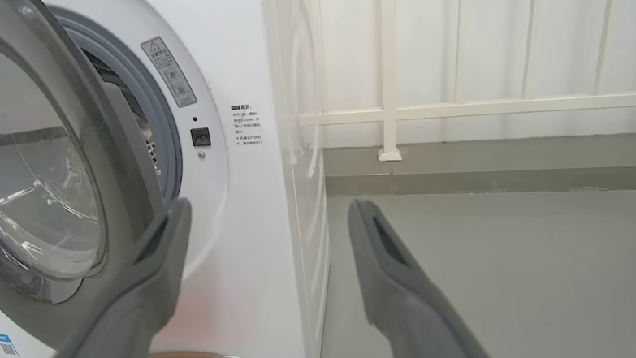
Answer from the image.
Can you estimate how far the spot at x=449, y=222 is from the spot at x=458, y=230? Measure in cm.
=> 4.2
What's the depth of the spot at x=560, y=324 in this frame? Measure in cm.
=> 79.1
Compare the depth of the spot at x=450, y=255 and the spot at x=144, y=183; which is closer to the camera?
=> spot at x=144, y=183
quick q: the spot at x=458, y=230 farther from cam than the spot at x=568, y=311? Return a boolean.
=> true
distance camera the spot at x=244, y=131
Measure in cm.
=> 42.9
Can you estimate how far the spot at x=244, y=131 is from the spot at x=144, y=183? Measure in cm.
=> 14.5
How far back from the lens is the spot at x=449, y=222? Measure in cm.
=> 112.6
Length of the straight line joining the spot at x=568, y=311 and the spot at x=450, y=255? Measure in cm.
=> 24.8
